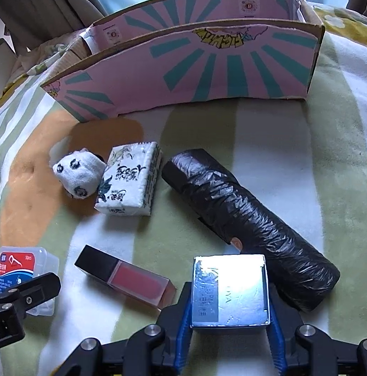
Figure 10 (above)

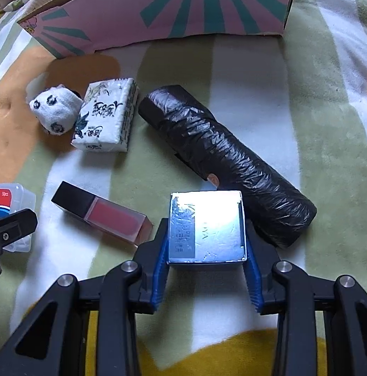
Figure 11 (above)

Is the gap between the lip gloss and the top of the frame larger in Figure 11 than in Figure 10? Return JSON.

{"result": "no"}

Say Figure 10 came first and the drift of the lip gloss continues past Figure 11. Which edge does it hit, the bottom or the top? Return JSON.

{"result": "the top"}

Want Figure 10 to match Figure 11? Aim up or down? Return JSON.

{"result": "down"}

